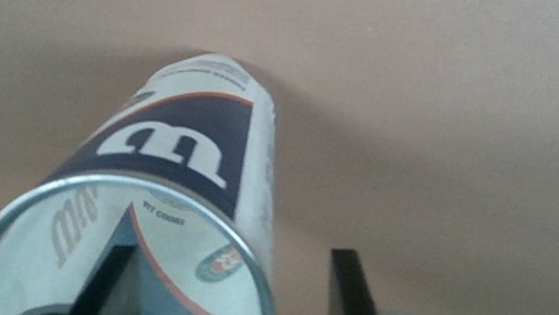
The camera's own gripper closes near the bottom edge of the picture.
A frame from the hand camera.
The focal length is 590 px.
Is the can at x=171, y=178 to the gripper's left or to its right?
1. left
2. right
1
